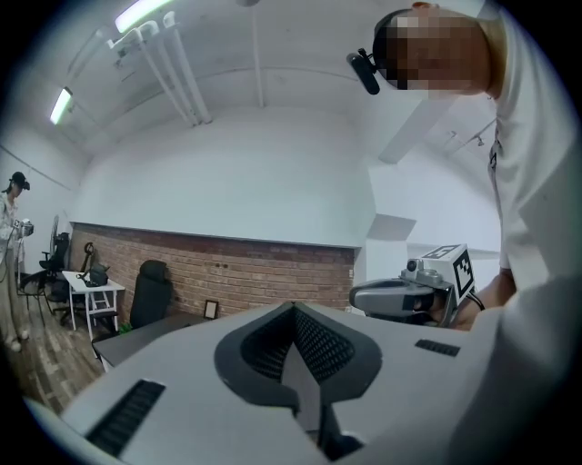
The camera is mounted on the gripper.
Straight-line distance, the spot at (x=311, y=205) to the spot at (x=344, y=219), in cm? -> The distance separating the spot at (x=311, y=205) and the spot at (x=344, y=219) is roughly 29.2 centimeters.
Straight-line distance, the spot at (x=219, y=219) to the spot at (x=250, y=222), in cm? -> The distance separating the spot at (x=219, y=219) and the spot at (x=250, y=222) is roughly 26.4 centimeters.
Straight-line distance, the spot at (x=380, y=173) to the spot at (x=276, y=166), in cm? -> The distance separating the spot at (x=380, y=173) and the spot at (x=276, y=166) is roughly 89.7 centimeters.
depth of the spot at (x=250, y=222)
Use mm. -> From where the picture was taken, the spot at (x=250, y=222) is about 1037 millimeters away.
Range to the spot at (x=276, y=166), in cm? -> Measured from the camera, the spot at (x=276, y=166) is 117.1 centimeters away.
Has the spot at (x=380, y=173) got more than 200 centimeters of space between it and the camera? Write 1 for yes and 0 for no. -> 0
